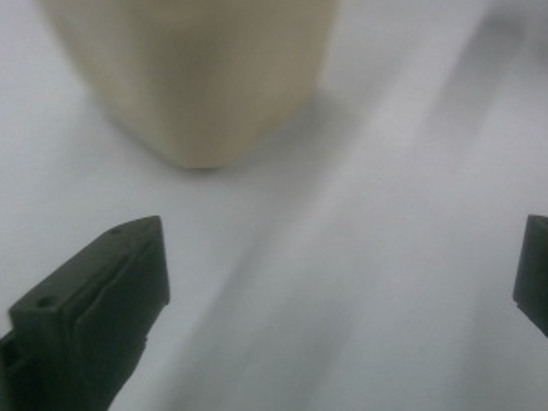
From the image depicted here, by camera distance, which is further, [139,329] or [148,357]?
[148,357]

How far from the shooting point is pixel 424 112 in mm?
186

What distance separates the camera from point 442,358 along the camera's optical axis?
0.136 meters

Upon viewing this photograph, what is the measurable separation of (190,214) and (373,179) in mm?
76

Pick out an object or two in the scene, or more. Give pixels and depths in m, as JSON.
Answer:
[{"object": "holder", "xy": [198, 72], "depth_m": 0.107}]

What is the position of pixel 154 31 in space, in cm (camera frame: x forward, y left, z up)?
(9.7, 2.8, 4.1)

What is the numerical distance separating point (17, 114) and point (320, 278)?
139 mm

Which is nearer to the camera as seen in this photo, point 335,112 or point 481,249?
point 481,249

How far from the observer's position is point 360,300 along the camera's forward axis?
143 millimetres

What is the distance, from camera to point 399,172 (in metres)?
0.169

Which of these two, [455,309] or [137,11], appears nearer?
[137,11]

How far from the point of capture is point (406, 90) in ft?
0.628

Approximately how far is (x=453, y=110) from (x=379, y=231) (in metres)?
0.080

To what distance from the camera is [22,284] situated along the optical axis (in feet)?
0.452

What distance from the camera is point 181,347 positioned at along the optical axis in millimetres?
132

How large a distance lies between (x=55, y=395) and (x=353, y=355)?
9.7 cm

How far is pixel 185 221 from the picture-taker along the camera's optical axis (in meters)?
0.152

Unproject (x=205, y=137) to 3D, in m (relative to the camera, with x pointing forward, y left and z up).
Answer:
(0.135, 0.023, 0.023)
